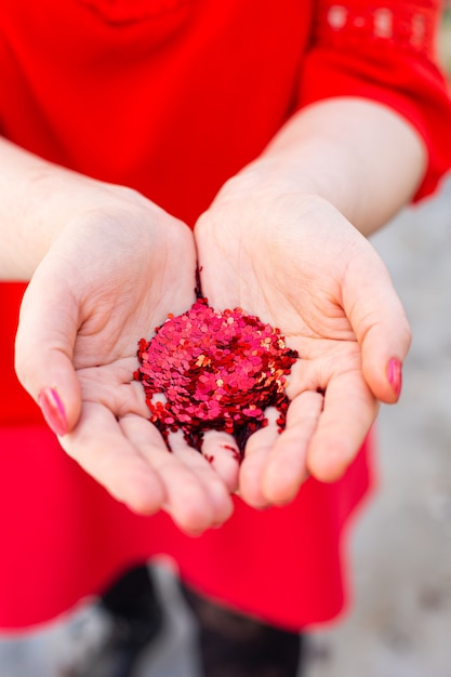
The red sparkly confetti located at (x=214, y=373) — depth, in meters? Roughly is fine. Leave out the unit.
0.50
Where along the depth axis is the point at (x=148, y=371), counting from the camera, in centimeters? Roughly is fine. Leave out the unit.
47
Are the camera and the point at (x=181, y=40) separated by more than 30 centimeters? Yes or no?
Yes
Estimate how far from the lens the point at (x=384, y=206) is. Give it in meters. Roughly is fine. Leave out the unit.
0.55
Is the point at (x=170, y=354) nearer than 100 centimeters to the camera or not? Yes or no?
Yes
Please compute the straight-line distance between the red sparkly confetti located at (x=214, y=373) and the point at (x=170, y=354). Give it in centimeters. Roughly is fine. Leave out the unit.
3
